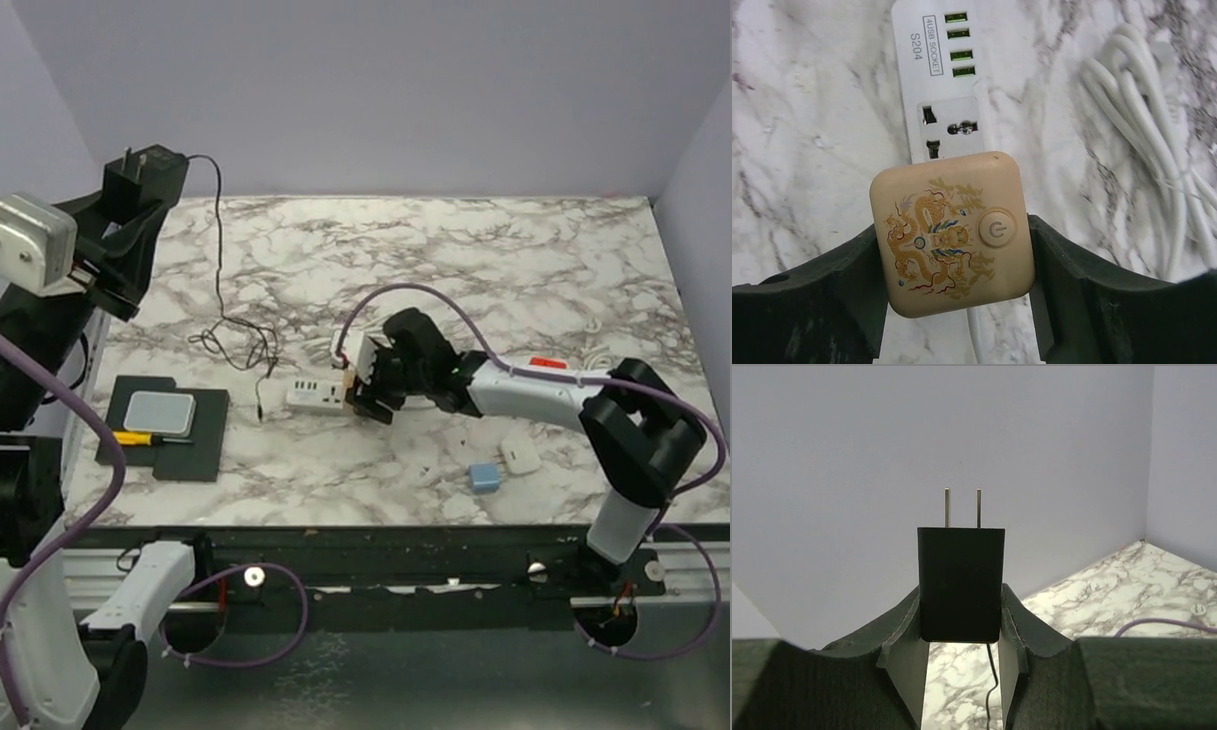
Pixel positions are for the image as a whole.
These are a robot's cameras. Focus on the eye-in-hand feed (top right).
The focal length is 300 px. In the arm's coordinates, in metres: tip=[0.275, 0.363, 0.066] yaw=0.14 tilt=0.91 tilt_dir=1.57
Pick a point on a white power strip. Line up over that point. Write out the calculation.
White power strip: pixel (946, 83)
Where the gripper would land: (965, 222)
Gap right in the picture ≈ -0.006 m
Gap up in the picture ≈ 0.089 m
Picture right, in the arm's axes = (cos(yaw), sin(yaw)) = (cos(0.14), sin(0.14)) = (0.990, 0.140)
Picture up, in the arm's axes = (-sin(yaw), cos(yaw)) = (-0.140, 0.990)
Move = gap right × picture right + gap up × picture up = -0.006 × (0.990, 0.140) + 0.089 × (-0.140, 0.990) = (-0.018, 0.087) m
Target = tip + move = (0.275, 0.363) + (-0.018, 0.087) = (0.257, 0.450) m
Length of the move = √((-0.018)² + 0.087²) = 0.089 m
Lined up before the move (within 0.02 m)? 0.089 ≥ 0.02, so no
